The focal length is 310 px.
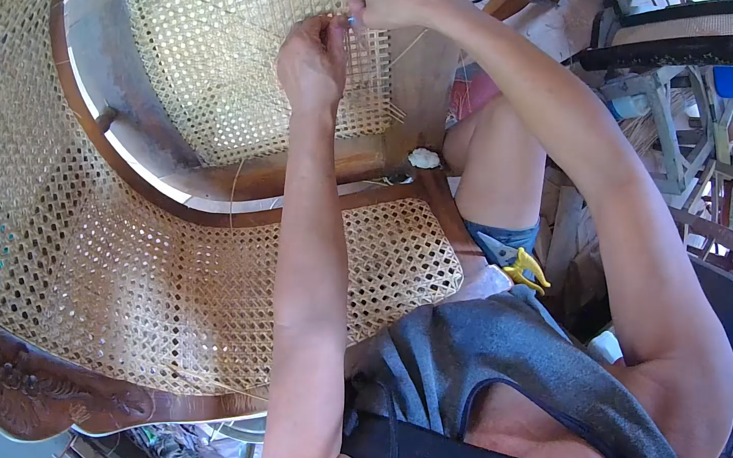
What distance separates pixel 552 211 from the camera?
93.2 cm

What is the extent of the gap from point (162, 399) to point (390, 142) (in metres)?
0.53

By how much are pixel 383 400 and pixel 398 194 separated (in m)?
0.34

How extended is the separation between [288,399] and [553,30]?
1224mm

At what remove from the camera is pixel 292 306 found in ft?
0.96

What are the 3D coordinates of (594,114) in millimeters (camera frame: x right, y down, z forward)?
(199, -94, 204)

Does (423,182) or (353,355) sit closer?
(353,355)

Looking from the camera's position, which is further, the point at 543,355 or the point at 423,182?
the point at 423,182

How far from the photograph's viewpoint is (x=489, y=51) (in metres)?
0.23

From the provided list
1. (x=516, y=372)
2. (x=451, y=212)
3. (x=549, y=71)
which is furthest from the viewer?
(x=451, y=212)

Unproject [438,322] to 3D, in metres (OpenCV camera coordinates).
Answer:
(0.083, 0.109, 0.346)

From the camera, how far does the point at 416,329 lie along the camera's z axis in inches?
12.94

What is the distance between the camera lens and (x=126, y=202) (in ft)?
1.13

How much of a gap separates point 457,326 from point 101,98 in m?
0.57

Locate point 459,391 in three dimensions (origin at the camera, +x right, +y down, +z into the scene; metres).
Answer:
(0.084, 0.150, 0.249)

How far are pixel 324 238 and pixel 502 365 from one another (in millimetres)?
211

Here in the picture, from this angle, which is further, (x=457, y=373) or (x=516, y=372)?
(x=457, y=373)

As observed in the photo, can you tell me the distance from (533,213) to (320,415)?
40.3 cm

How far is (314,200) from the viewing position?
309 mm

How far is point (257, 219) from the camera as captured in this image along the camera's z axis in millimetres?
511

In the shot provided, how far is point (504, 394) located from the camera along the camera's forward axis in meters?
0.22

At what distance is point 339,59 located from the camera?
30.1 centimetres

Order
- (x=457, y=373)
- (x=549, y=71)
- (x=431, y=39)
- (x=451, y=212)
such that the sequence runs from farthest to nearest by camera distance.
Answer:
(x=451, y=212), (x=431, y=39), (x=457, y=373), (x=549, y=71)
